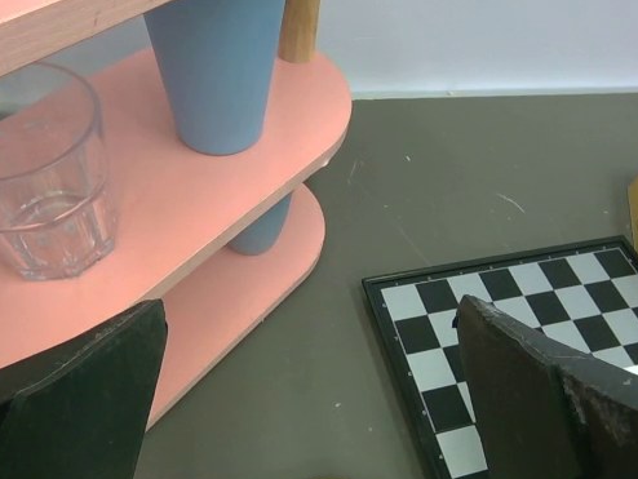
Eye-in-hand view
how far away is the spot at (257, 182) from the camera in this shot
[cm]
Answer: Around 33.1 cm.
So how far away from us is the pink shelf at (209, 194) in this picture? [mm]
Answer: Around 320 mm.
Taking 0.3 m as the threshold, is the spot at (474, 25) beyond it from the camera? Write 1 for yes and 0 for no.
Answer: 1
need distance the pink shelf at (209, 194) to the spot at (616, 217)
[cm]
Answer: Around 52.7 cm.
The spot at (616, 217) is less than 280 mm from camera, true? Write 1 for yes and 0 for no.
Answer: 0
